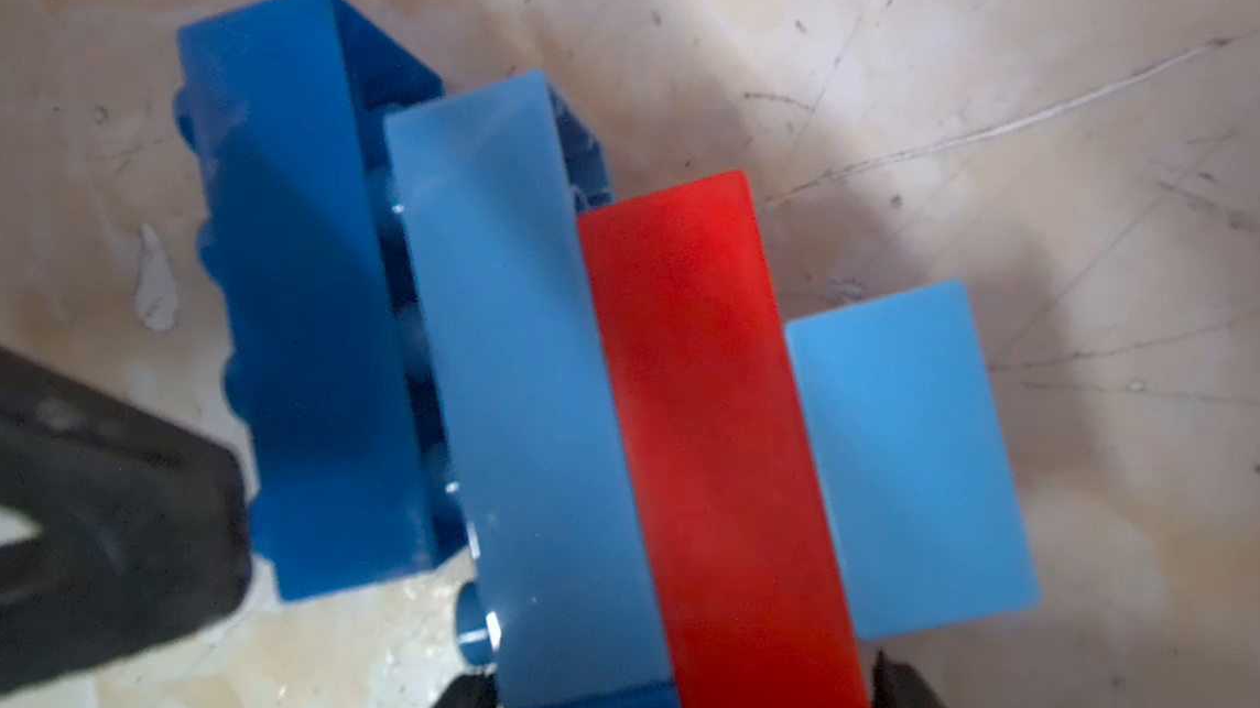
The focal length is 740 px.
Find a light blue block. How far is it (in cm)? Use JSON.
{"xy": [921, 497], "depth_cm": 7.7}
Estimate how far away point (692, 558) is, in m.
0.077
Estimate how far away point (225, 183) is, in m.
0.086
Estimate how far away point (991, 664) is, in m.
0.104
